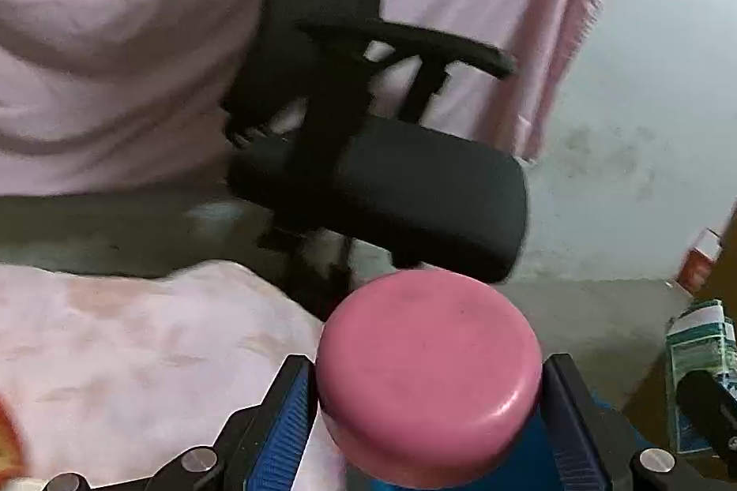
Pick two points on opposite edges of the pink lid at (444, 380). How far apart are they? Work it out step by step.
Real size: about 5.1 cm
Edges: (316, 368), (539, 390)
Apparent size = sqrt((539 - 316)^2 + (390 - 368)^2) = 224 px
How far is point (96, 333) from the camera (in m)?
0.241
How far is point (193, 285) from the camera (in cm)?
30.0
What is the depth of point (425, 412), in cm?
9.6
